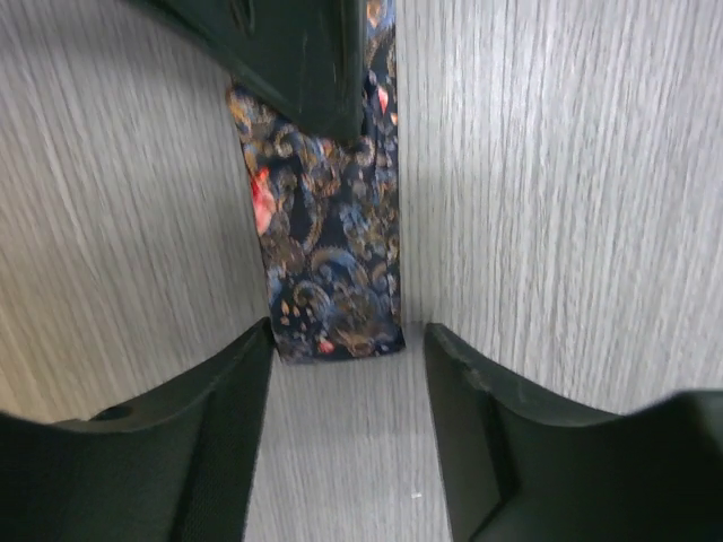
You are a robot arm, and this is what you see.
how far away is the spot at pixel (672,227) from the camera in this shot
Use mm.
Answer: 141 mm
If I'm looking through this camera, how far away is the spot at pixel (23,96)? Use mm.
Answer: 123 mm
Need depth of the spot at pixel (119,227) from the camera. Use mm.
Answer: 138 mm
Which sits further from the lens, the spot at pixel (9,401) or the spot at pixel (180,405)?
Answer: the spot at pixel (9,401)
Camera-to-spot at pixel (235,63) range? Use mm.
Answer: 94 mm
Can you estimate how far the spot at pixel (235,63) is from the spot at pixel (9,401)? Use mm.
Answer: 154 mm
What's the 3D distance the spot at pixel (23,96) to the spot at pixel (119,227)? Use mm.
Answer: 43 mm
